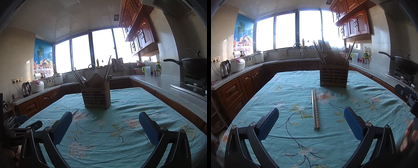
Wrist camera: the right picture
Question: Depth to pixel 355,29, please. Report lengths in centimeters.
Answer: Close to 91.9 cm.

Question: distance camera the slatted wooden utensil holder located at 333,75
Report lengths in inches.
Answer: Its depth is about 14.7 in.

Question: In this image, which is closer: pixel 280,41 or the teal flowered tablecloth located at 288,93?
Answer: The teal flowered tablecloth located at 288,93.

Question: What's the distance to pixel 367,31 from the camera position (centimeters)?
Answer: Somewhere near 67.5 cm.

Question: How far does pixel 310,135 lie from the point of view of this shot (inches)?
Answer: I'd say 6.2 in.

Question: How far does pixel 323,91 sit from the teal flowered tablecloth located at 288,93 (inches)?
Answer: About 6.2 in, straight-line.

